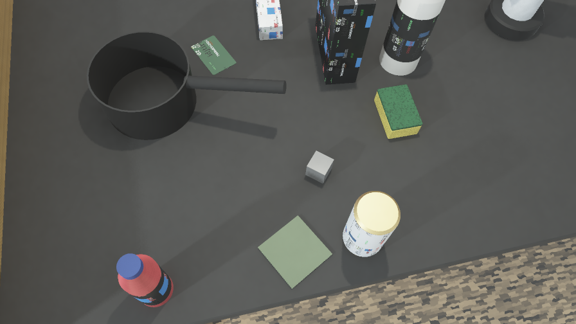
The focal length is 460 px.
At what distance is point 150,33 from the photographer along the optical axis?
81.1 cm

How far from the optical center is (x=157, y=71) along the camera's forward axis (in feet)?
2.90

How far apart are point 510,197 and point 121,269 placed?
0.63 metres

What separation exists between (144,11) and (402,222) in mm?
670

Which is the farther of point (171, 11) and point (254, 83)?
point (171, 11)

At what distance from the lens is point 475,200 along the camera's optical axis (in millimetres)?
785

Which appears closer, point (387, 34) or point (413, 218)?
point (413, 218)

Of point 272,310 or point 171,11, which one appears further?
point 272,310

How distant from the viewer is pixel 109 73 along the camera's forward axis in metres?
0.84

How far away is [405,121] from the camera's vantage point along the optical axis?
811mm

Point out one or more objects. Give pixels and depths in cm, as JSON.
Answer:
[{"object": "sponge", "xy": [398, 111], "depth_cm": 82.0}, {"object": "pot", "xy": [152, 81], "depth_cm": 87.2}, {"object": "cube", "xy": [319, 166], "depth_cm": 76.7}, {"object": "card", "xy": [213, 54], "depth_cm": 90.9}]

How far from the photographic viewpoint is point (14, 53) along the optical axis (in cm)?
89.8

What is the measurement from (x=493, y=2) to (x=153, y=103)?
714mm

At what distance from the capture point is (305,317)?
1462 mm

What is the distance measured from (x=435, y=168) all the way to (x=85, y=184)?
0.60 meters

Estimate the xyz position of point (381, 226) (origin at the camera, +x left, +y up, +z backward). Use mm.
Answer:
(-129, -89, -631)

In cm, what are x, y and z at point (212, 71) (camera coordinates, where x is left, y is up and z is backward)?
(14.7, 17.5, -89.1)

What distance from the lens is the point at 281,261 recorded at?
72.4cm
